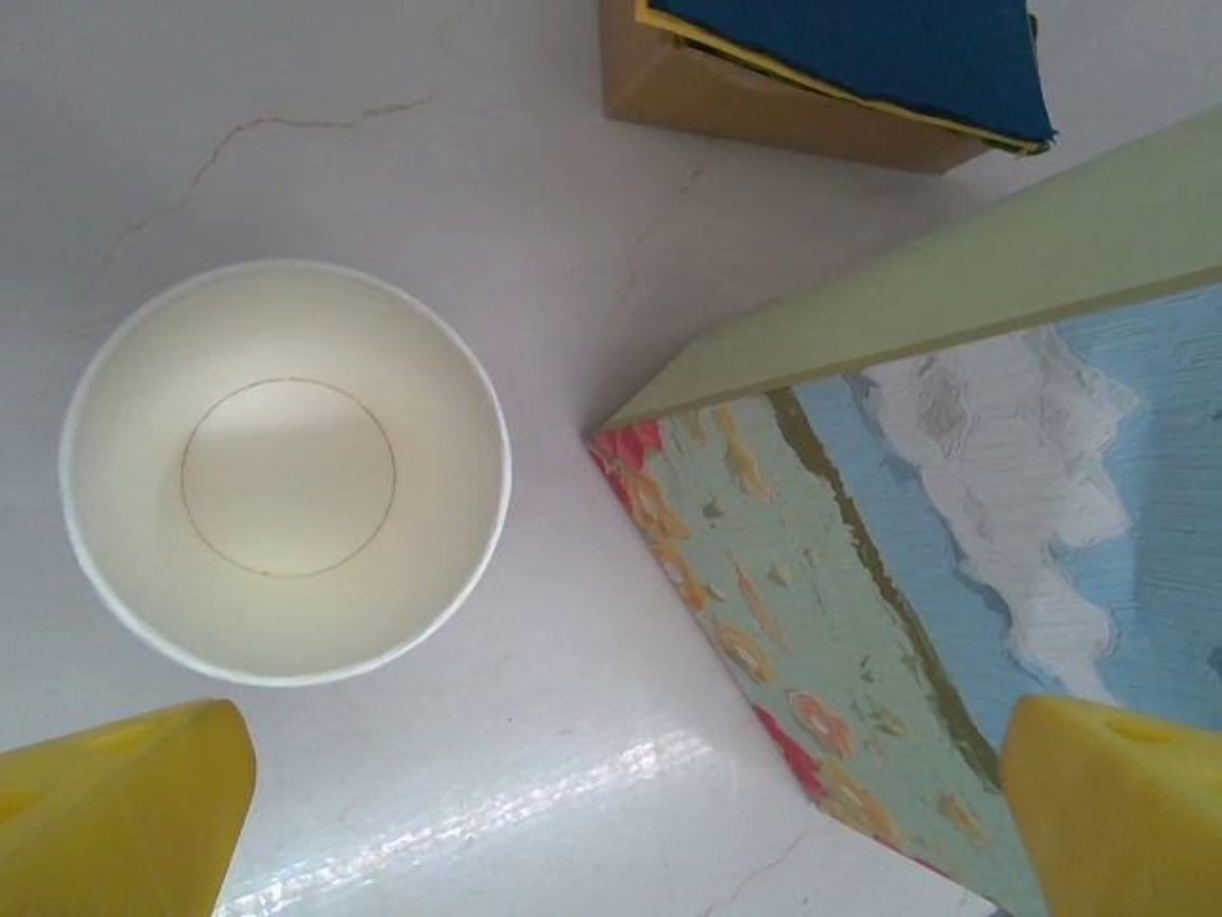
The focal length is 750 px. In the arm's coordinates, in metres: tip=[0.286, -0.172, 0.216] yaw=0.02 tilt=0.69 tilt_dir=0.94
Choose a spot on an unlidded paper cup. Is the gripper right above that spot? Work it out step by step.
Unlidded paper cup: at (287, 440)
Spot straight below the gripper: (376, 598)
Offset right in the image ≈ -0.033 m
Offset up in the image ≈ 0.054 m
Image right, in the arm's axes = (cos(yaw), sin(yaw)) = (cos(0.02), sin(0.02)) = (1.000, 0.020)
Image up, in the arm's axes = (-sin(yaw), cos(yaw)) = (-0.020, 1.000)
Move = offset right × image right + offset up × image up = -0.033 × (1.000, 0.020) + 0.054 × (-0.020, 1.000) = (-0.034, 0.053) m
Goal = tip + move = (0.286, -0.172) + (-0.034, 0.053) = (0.252, -0.119) m
Distance to move = √((-0.034)² + 0.053²) = 0.063 m
Lined up (within 0.02 m)? 0.063 ≥ 0.02, so no
